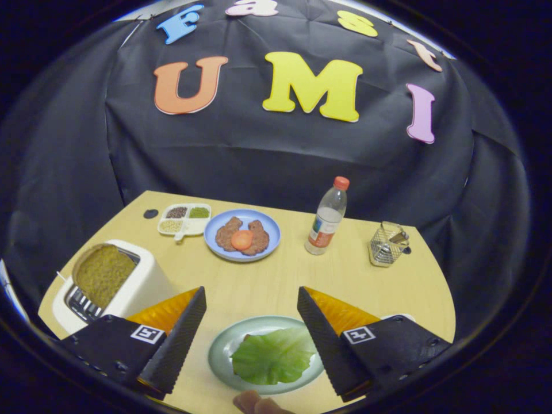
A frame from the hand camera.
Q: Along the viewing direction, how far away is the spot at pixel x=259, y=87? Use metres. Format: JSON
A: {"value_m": 0.537}
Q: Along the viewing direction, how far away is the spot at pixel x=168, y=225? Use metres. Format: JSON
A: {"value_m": 0.468}
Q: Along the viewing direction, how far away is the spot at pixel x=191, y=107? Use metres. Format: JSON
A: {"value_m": 0.561}
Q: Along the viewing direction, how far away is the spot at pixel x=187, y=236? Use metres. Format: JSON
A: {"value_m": 0.464}
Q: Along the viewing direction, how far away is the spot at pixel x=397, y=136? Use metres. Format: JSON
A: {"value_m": 0.577}
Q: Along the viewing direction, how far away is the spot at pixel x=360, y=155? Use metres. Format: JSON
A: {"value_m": 0.651}
